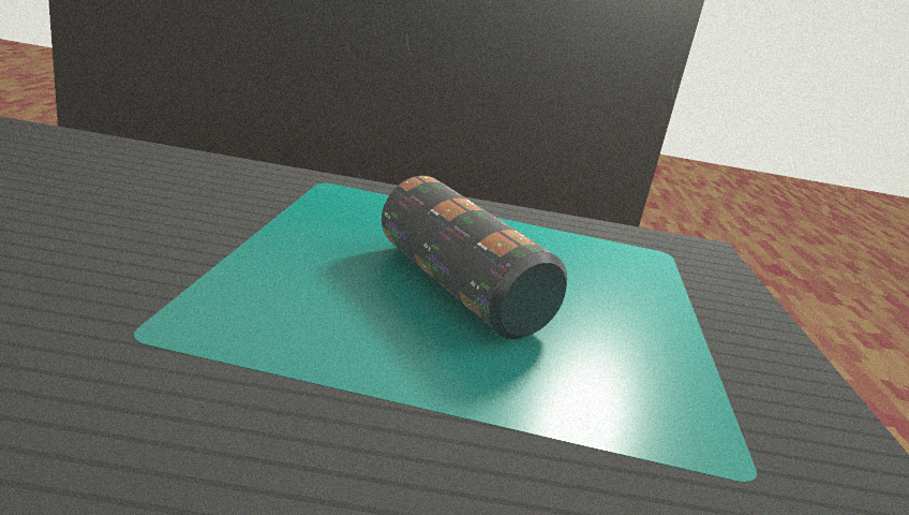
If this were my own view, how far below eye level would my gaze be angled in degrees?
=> 23°.
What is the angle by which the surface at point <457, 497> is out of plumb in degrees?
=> 90°.
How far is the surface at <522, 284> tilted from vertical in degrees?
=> 0°.
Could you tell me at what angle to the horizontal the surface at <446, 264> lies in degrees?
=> 88°.
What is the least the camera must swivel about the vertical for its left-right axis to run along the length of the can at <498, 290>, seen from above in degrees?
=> 57°.
